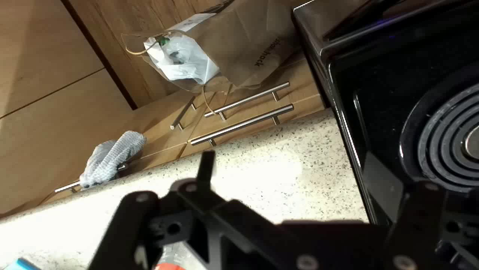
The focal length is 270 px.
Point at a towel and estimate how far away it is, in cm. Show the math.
Pixel: (113, 152)
Edge pixels: (82, 187), (133, 131)
Size in pixels = sqrt((133 - 82)^2 + (187 - 131)^2) = 76 px
Real size: about 16.2 cm
Depth = focal length * real size / size in pixels = 270 * 16.2 / 76 = 57.6 cm
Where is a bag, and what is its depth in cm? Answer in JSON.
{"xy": [245, 36], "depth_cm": 70.3}
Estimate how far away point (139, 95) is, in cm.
134.5
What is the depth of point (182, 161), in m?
0.454
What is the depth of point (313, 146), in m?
0.398
